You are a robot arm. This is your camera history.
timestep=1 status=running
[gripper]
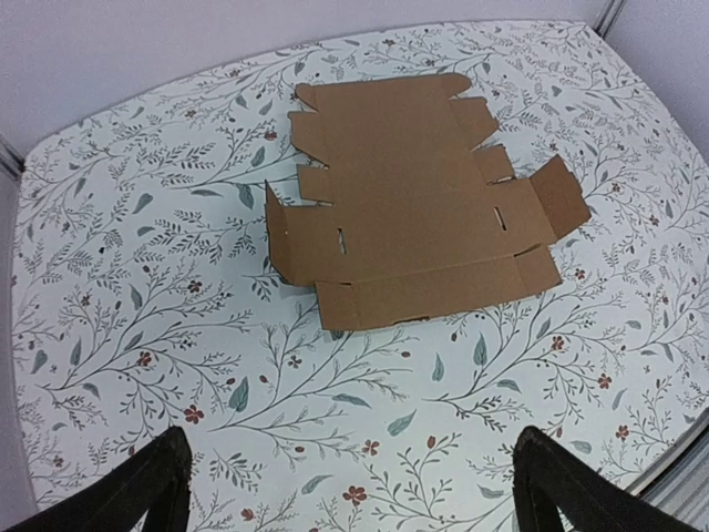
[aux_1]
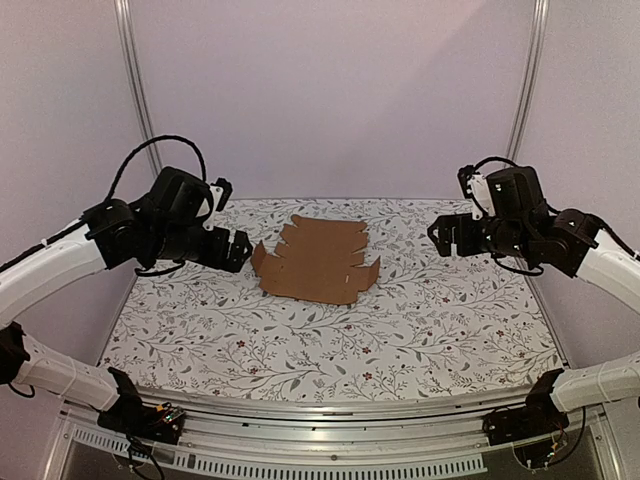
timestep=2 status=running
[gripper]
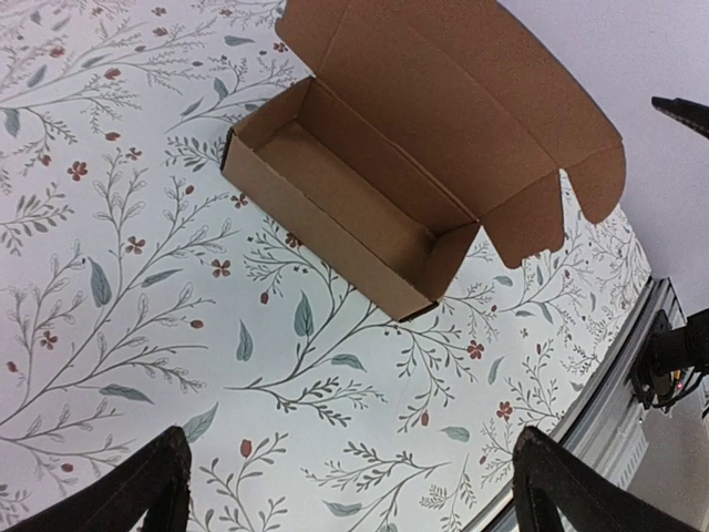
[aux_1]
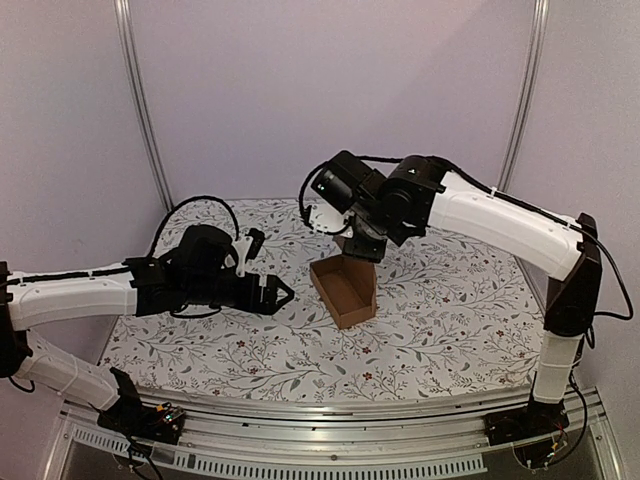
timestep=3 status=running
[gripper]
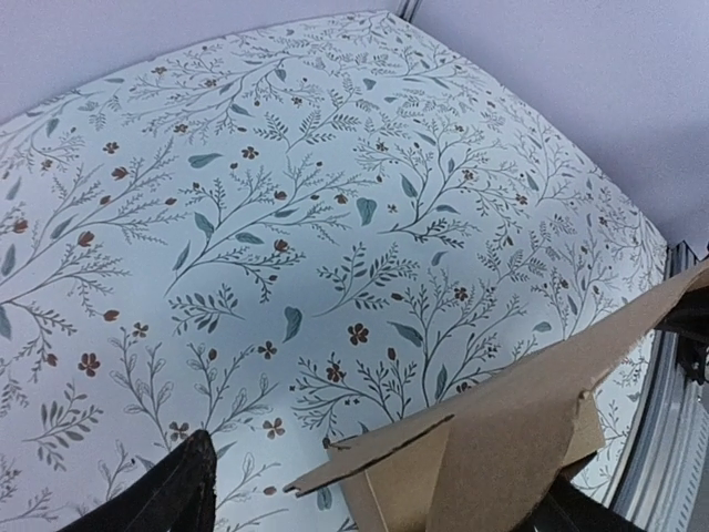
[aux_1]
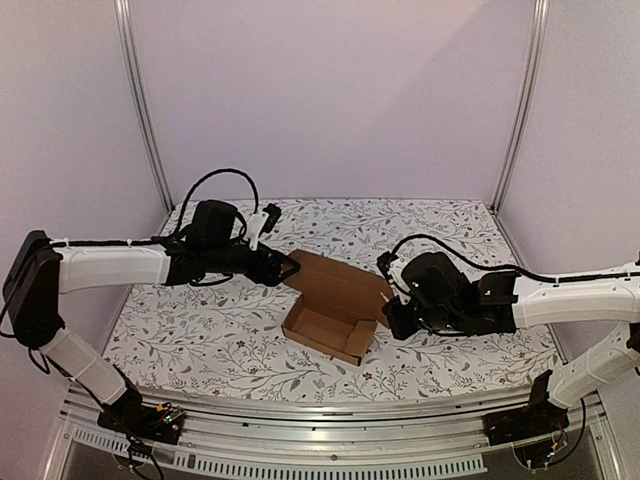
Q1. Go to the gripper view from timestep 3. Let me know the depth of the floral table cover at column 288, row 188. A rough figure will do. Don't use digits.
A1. Three hundred thirty-five millimetres

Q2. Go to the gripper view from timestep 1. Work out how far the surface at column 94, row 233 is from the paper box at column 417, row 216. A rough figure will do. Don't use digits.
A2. Three hundred seventy-six millimetres

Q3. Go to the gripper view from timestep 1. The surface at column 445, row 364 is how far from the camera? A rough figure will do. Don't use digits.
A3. Three hundred thirty-five millimetres

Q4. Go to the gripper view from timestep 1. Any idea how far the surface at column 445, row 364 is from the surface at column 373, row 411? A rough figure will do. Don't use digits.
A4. Eighty millimetres

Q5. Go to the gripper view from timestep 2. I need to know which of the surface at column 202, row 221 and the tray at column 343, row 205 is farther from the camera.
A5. The tray at column 343, row 205

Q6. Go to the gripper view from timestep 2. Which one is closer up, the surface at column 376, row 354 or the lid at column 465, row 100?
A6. The lid at column 465, row 100

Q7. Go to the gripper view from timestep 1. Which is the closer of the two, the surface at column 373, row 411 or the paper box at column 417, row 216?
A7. The surface at column 373, row 411

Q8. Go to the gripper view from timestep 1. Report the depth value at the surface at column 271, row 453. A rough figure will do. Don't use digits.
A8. Three hundred millimetres

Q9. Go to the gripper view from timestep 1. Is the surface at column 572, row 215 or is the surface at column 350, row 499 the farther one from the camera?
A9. The surface at column 572, row 215

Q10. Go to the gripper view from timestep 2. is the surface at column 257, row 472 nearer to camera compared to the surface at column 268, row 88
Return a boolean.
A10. True

